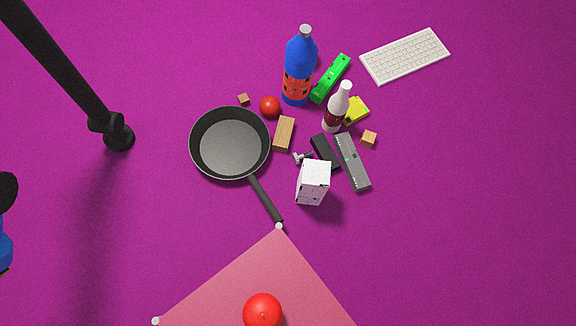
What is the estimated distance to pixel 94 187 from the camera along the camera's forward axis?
3.460 ft

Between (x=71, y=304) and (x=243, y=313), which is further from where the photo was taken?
(x=71, y=304)

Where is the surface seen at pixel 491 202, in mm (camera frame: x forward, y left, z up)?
(1122, -617, -118)

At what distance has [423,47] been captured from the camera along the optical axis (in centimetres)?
129.8

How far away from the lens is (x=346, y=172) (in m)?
1.12

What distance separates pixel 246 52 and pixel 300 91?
0.28 metres

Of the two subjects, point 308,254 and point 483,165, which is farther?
point 483,165

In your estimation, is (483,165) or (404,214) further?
(483,165)

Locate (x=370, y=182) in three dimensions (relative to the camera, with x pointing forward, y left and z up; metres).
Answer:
(1.078, -0.240, -0.056)

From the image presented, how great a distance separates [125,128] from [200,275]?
48.2 centimetres

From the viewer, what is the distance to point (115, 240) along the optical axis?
100.7 cm

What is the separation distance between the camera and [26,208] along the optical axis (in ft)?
3.35

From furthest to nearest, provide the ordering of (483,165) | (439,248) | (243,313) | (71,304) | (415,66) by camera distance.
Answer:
1. (415,66)
2. (483,165)
3. (439,248)
4. (71,304)
5. (243,313)

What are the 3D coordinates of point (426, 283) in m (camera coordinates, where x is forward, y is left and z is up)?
(1.022, -0.384, -0.333)

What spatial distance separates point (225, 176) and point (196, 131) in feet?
0.54

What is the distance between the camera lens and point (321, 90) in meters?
1.18

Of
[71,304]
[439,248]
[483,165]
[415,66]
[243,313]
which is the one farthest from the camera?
[415,66]

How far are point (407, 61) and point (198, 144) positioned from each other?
0.76 metres

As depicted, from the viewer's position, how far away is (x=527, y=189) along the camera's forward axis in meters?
1.15

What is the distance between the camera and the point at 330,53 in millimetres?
1278

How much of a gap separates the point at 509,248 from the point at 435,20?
2.729 feet

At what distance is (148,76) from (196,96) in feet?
0.57

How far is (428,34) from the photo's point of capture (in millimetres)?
1315
